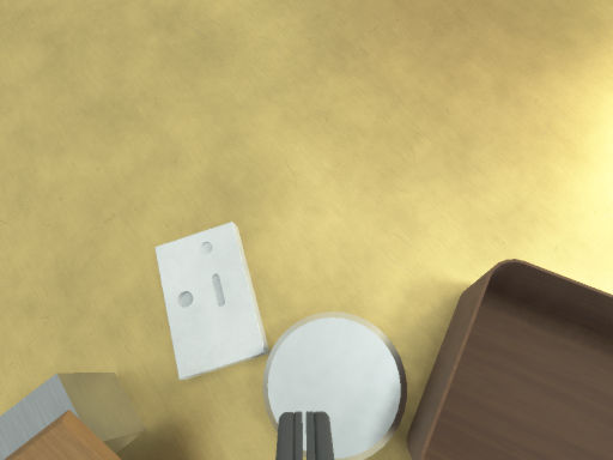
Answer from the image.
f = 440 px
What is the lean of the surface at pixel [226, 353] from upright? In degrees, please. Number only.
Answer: 90
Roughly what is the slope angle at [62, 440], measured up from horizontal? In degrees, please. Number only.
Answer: 33
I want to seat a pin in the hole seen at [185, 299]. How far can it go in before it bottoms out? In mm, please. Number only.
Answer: 7
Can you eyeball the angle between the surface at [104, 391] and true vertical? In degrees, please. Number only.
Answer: 0
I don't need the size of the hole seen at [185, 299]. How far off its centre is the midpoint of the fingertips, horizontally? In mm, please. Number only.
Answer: 121
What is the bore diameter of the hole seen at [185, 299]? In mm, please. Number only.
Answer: 11
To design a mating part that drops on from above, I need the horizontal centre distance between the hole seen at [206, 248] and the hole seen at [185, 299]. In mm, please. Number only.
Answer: 38
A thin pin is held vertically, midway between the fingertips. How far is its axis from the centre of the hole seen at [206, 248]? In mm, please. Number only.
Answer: 133
